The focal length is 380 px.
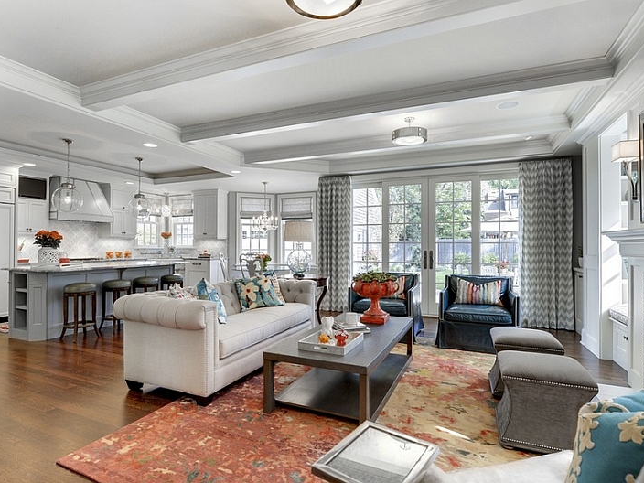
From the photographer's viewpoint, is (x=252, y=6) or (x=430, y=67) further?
(x=430, y=67)

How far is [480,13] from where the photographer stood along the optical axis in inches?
84.2

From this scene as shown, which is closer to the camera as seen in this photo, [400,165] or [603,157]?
[603,157]

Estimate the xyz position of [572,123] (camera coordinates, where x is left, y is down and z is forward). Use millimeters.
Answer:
(-2770, -1301, 4238)

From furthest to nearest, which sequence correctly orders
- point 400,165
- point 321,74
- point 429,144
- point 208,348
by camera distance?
point 400,165
point 429,144
point 321,74
point 208,348

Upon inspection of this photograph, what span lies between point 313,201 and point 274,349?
602cm

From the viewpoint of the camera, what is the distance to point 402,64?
3.09 metres

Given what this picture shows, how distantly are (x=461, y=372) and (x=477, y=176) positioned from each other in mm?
3536

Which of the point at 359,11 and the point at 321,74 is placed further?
the point at 321,74

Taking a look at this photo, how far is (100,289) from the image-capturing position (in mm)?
5442

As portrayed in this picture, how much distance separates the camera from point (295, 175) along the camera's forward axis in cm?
677

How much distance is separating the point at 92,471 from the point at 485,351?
3.73 meters

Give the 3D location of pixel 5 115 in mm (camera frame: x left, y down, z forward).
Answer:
(3030, -1205, 3615)

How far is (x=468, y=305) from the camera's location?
4.62m

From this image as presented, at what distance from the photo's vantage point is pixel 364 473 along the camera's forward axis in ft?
3.42

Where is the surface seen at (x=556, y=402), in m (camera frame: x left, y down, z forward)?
(-1.32, 0.90, 2.16)

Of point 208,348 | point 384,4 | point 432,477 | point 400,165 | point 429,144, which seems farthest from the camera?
point 400,165

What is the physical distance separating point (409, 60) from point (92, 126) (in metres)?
3.26

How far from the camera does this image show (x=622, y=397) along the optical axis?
1.02 m

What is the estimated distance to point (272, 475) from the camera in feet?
6.34

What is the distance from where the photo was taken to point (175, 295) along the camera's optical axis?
3144 millimetres

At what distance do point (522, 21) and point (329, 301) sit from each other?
16.7 feet

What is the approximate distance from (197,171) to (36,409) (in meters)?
5.23
